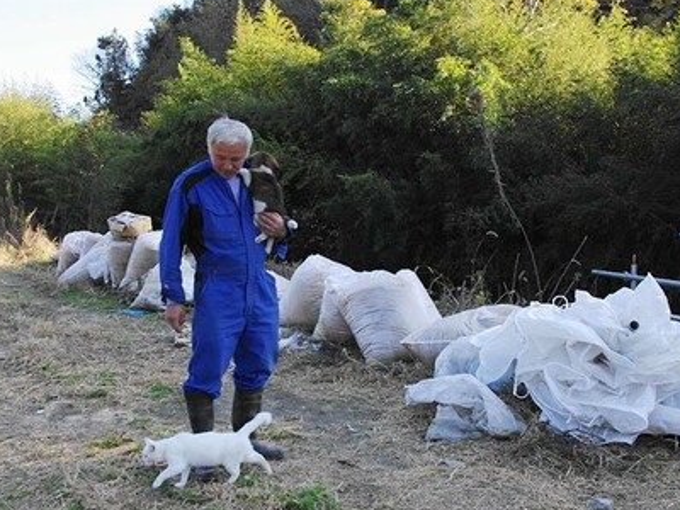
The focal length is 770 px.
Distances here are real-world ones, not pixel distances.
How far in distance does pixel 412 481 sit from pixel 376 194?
7494 millimetres

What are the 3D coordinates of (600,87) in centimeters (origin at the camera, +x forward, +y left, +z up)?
(948, -320, 205)

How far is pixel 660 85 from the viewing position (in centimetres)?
805

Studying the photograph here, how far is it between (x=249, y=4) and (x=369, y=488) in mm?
24695

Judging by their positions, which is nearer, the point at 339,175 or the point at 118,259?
the point at 118,259

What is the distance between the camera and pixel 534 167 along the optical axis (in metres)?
9.47

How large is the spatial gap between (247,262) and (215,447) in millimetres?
678

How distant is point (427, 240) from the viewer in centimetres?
1042

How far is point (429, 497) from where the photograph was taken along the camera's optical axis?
2707 millimetres

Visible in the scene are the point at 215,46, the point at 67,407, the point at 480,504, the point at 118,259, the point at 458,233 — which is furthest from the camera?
the point at 215,46

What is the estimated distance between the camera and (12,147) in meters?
17.0

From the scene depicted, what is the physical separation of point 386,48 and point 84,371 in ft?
23.5

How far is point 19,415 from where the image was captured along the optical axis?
3.76 meters

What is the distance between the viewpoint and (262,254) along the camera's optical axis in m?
2.98

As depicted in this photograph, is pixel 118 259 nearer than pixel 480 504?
No

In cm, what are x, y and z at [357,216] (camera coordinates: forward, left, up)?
(1078, -25, 53)

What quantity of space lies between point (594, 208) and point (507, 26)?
3763 millimetres

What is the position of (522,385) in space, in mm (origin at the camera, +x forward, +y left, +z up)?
(3489, -826, -588)

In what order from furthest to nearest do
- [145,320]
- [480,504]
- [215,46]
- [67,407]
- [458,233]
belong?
[215,46] → [458,233] → [145,320] → [67,407] → [480,504]

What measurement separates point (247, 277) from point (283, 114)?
9.67 metres

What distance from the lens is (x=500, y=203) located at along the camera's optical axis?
9227mm

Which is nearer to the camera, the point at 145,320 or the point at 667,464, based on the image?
the point at 667,464

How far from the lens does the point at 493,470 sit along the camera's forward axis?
295 cm
